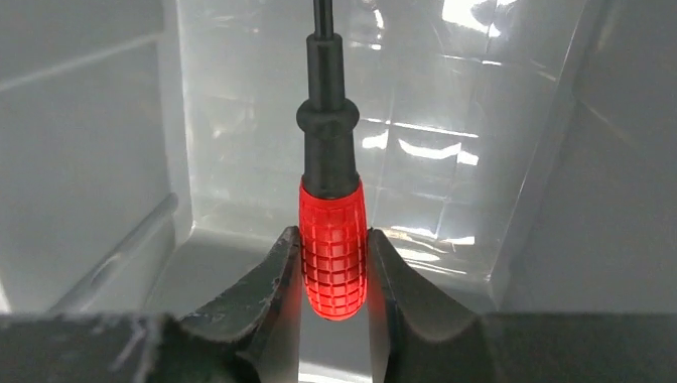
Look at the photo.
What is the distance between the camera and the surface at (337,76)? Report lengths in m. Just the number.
0.113
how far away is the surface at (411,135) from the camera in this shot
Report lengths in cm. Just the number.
30.1
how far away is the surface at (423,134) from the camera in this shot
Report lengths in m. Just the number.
0.299
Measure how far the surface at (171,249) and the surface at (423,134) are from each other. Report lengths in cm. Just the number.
22.0
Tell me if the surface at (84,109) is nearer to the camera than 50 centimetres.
Yes
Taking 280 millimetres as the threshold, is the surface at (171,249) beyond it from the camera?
Yes
